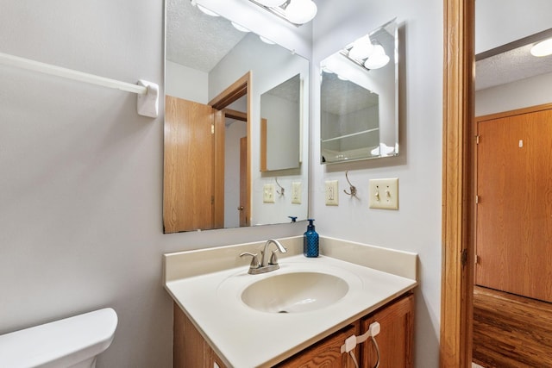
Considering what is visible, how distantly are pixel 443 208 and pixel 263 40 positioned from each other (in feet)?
3.46

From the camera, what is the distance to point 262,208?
1.12m

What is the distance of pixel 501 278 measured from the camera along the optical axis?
2.48 m

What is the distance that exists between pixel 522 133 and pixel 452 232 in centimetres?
263

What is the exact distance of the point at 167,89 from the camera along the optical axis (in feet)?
2.80

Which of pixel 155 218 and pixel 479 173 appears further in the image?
pixel 479 173

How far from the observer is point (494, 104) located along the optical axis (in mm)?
2604

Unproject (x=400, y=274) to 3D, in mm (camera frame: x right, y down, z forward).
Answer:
(477, 347, 888)

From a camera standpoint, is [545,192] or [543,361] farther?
[545,192]

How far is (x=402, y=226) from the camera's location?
91cm

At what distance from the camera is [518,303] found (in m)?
2.22

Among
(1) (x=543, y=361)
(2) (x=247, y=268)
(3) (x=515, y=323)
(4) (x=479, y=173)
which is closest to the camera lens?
(2) (x=247, y=268)

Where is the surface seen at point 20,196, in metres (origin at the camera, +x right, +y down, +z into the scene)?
(-0.68, 0.03, 0.62)

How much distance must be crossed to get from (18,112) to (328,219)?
3.88 ft

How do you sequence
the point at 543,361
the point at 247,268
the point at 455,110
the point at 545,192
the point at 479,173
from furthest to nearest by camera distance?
the point at 479,173 → the point at 545,192 → the point at 543,361 → the point at 247,268 → the point at 455,110

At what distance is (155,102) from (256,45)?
0.59 metres

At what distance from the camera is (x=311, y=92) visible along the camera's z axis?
131 cm

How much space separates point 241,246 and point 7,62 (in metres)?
0.86

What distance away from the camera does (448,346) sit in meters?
0.77

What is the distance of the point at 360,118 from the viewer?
3.48 feet

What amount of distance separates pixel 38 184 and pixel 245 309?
0.67m

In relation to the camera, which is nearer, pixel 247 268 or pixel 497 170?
pixel 247 268

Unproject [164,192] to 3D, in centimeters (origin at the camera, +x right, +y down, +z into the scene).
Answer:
(-40, 3, 83)
